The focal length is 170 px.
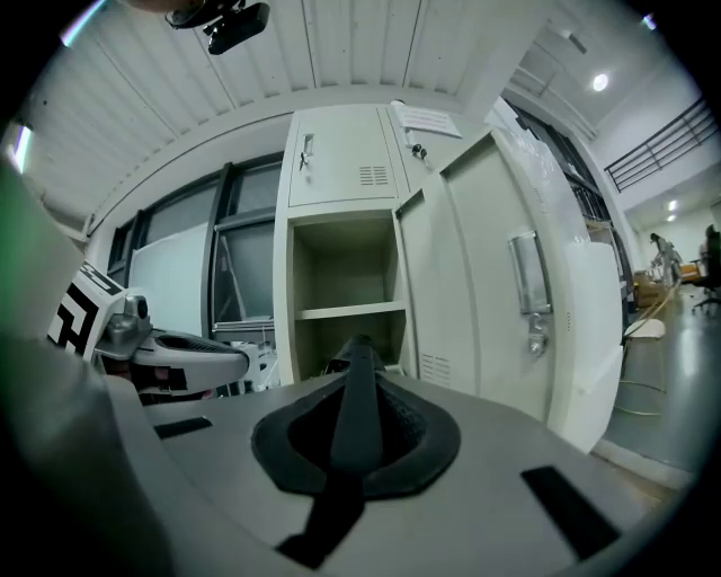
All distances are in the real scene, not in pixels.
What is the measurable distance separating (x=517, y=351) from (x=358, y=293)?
62.8 cm

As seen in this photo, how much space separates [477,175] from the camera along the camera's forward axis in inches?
7.48

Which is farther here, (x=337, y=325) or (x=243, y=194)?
(x=243, y=194)

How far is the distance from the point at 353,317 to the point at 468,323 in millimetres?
551

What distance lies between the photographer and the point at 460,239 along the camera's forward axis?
226 mm

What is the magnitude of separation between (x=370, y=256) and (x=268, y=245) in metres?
0.87

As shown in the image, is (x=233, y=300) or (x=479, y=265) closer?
(x=479, y=265)

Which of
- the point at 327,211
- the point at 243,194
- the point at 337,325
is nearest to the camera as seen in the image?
the point at 327,211

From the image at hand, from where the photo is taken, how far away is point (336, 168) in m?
0.38

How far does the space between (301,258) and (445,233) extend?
43.8 cm

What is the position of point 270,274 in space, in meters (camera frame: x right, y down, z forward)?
(-0.695, -0.103, 1.198)

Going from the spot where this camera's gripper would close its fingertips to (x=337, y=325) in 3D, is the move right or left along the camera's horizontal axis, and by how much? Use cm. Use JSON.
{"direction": "left", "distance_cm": 10.3}

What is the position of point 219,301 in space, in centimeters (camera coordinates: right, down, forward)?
(-109.7, 10.2, 107.7)

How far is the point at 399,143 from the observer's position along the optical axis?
0.39 meters

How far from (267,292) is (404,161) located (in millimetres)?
1226

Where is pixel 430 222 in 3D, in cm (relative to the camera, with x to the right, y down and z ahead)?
(11.8, -11.4, 27.5)

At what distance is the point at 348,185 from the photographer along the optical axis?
1.227 ft

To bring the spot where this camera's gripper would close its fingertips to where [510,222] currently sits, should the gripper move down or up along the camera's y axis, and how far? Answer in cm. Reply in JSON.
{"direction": "up", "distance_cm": 13.3}

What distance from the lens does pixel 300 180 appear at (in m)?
0.37

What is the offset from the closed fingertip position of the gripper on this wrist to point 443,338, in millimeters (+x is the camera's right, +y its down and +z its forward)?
(140, 31, 157)

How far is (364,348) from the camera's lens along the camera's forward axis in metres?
0.13

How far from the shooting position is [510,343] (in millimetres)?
165

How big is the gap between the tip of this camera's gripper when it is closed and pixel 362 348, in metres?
0.02

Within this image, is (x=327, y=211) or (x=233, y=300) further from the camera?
(x=233, y=300)

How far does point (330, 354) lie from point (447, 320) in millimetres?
575

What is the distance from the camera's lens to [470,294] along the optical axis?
216mm

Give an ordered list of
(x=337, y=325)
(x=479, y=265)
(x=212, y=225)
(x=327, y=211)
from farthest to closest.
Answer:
(x=212, y=225) > (x=337, y=325) > (x=327, y=211) > (x=479, y=265)
